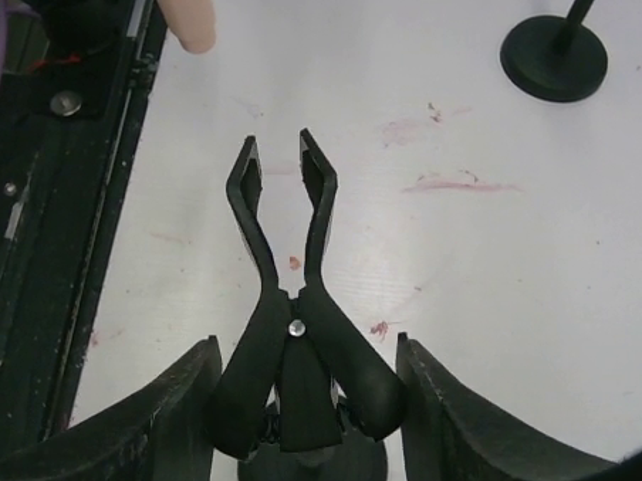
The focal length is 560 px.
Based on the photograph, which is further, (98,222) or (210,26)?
(98,222)

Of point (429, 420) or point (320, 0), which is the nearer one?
point (429, 420)

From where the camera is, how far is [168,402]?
10.0 centimetres

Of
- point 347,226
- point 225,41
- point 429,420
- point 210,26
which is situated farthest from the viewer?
point 225,41

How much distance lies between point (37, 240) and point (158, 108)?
170 millimetres

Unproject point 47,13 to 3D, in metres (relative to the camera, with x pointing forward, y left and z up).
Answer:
(0.530, 0.251, 0.208)

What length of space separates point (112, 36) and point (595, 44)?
0.498 metres

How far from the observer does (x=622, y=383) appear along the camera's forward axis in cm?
43.5

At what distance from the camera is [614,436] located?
1.363 feet

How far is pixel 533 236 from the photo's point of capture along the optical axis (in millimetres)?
498

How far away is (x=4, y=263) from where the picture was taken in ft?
1.556

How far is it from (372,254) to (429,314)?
0.071 meters

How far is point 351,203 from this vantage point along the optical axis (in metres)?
0.510

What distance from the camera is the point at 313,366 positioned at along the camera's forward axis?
0.429 ft

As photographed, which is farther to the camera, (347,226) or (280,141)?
(280,141)

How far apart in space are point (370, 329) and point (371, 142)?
189 mm

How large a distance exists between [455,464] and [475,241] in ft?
1.452

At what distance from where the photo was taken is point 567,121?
56.1 cm

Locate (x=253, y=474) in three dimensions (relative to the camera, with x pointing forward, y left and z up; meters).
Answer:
(0.389, 0.048, -0.168)

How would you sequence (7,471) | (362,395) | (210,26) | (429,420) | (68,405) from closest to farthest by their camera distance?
(7,471), (429,420), (362,395), (210,26), (68,405)

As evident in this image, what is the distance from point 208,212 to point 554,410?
335 mm

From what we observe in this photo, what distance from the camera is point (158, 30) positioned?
0.611 m

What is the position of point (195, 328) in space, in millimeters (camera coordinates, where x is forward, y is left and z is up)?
(452, 102, -72)
